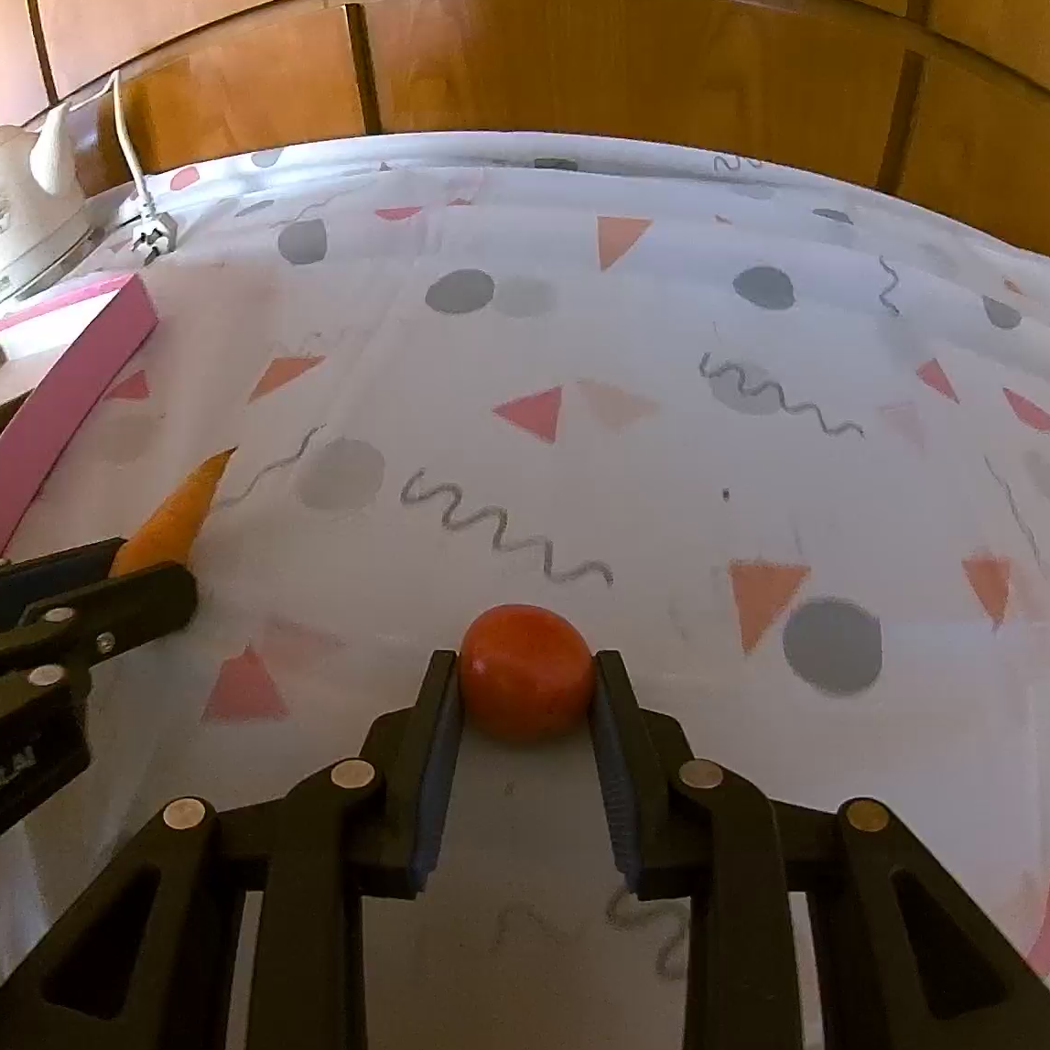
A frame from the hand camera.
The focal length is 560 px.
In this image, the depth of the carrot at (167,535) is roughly 13 cm.
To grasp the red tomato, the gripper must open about 3 cm.
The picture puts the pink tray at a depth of 23 cm.
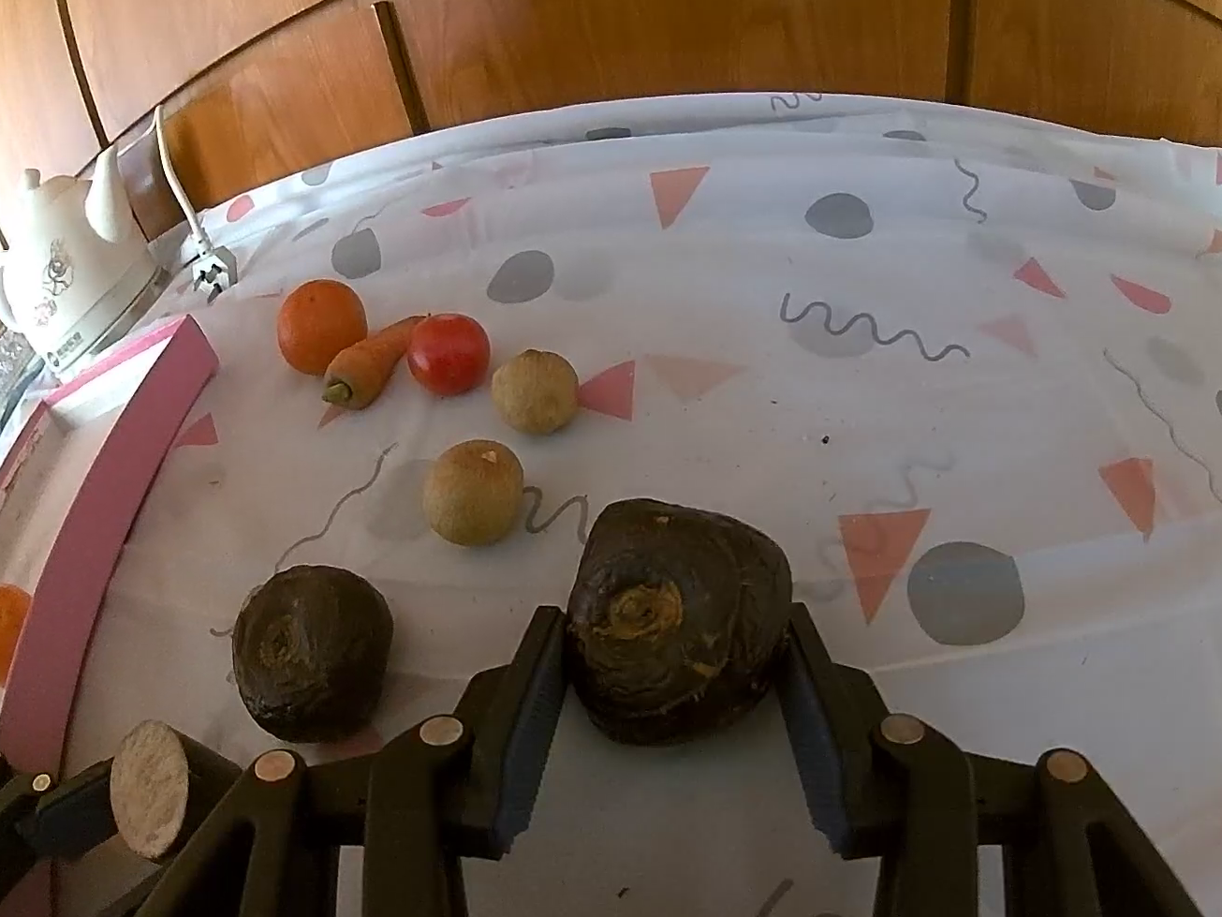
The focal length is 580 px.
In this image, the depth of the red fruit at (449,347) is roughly 18 cm.
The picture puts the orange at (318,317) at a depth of 19 cm.
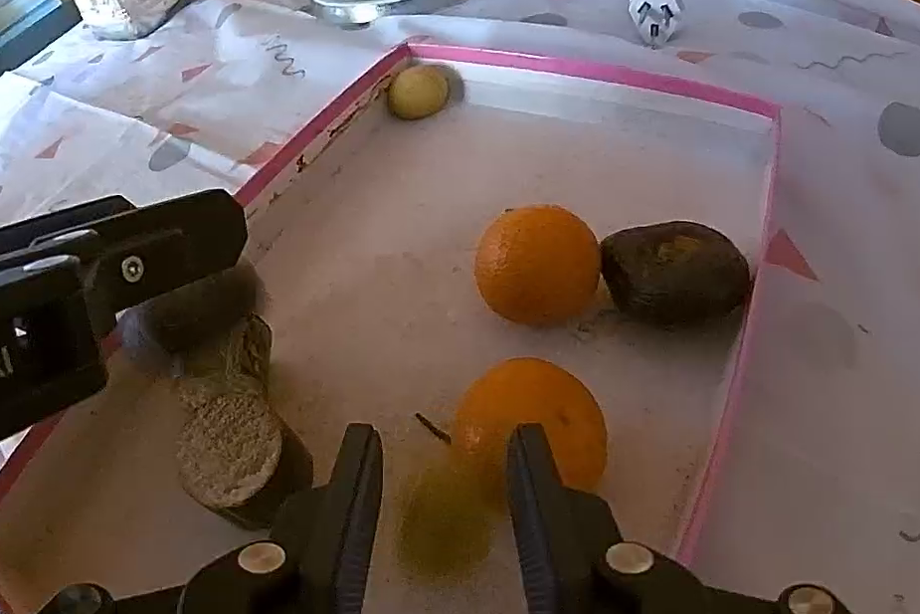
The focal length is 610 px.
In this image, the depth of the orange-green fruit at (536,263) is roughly 18 cm.
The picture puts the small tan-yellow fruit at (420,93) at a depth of 29 cm.
